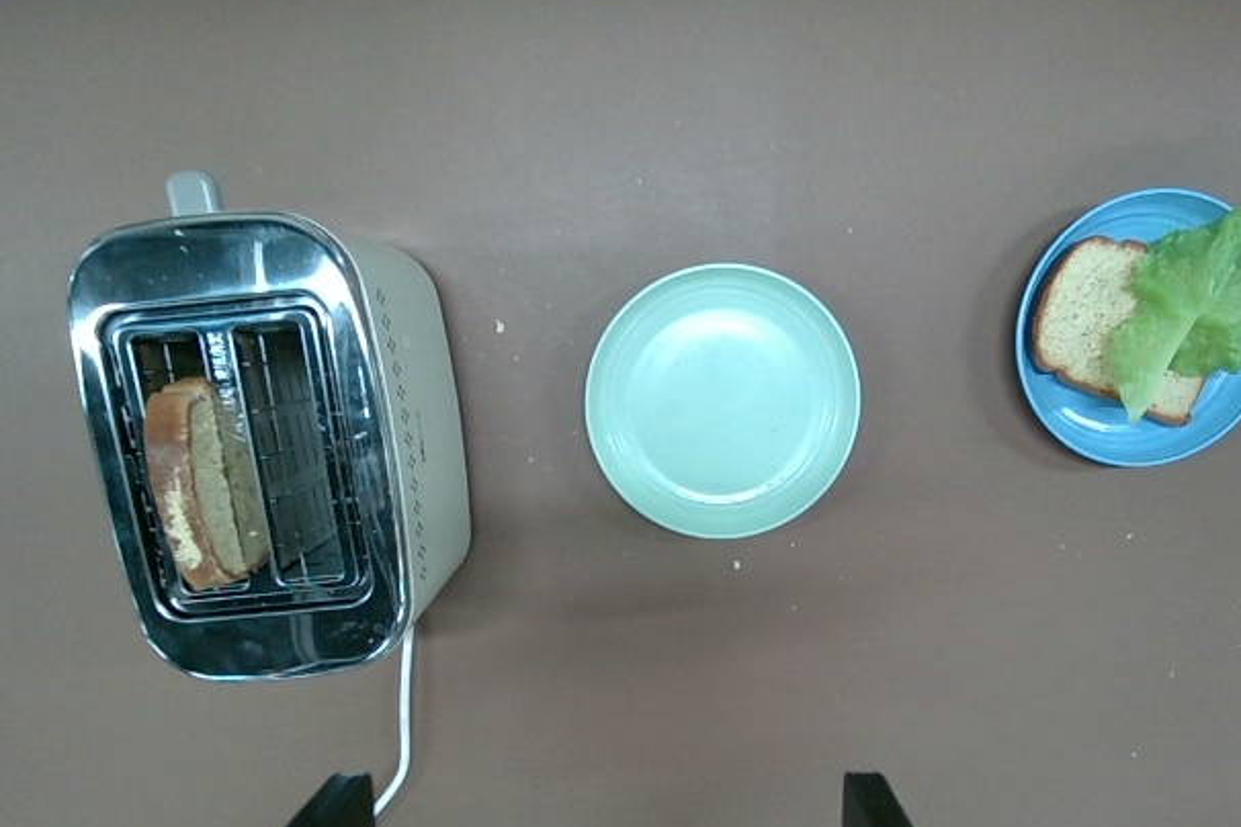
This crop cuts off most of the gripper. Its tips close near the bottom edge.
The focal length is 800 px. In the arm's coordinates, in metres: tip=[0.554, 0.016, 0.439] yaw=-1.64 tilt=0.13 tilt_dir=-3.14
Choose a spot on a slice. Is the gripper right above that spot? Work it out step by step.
Slice: pixel (197, 455)
Going straight down, the gripper lands at: (642, 444)
Offset right in the picture ≈ -0.210 m
Offset up in the picture ≈ 0.034 m
Picture right, in the arm's axes = (cos(yaw), sin(yaw)) = (cos(-1.64), sin(-1.64)) = (-0.069, -0.998)
Picture up, in the arm's axes = (-sin(yaw), cos(yaw)) = (0.998, -0.069)
Move = offset right × picture right + offset up × picture up = -0.210 × (-0.069, -0.998) + 0.034 × (0.998, -0.069) = (0.048, 0.207) m
Goal = tip + move = (0.554, 0.016) + (0.048, 0.207) = (0.602, 0.223) m
Length of the move = √(0.048² + 0.207²) = 0.212 m
Lined up (within 0.02 m)? 0.212 ≥ 0.02, so no
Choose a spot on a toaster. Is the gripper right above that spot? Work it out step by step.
Toaster: pixel (312, 326)
Going straight down, the gripper lands at: (642, 444)
Offset right in the picture ≈ -0.163 m
Offset up in the picture ≈ 0.093 m
Picture right, in the arm's axes = (cos(yaw), sin(yaw)) = (cos(-1.64), sin(-1.64)) = (-0.069, -0.998)
Picture up, in the arm's axes = (-sin(yaw), cos(yaw)) = (0.998, -0.069)
Move = offset right × picture right + offset up × picture up = -0.163 × (-0.069, -0.998) + 0.093 × (0.998, -0.069) = (0.104, 0.156) m
Goal = tip + move = (0.554, 0.016) + (0.104, 0.156) = (0.658, 0.172) m
Length of the move = √(0.104² + 0.156²) = 0.187 m
Lined up (within 0.02 m)? 0.187 ≥ 0.02, so no
